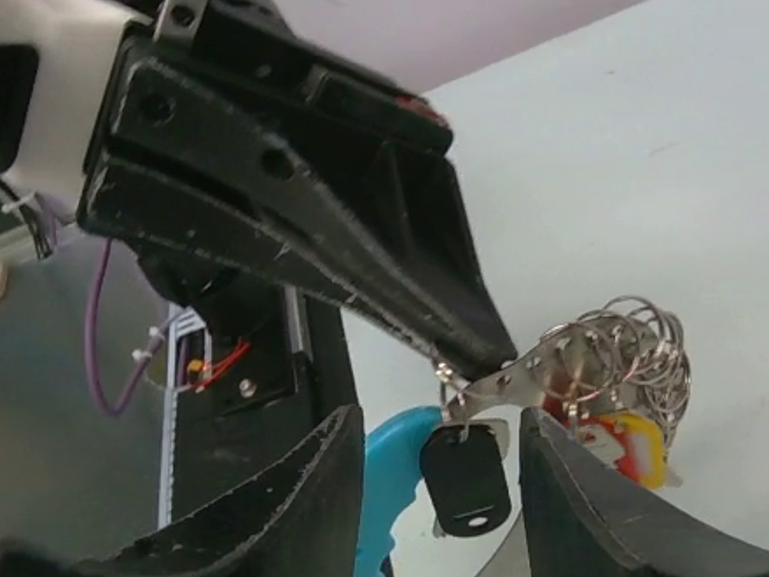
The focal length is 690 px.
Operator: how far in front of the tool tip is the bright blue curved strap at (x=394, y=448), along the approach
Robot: 0.014 m.
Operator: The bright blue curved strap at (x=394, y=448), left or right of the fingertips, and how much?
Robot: 0.013 m left.
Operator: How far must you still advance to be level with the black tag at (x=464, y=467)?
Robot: 0.009 m.
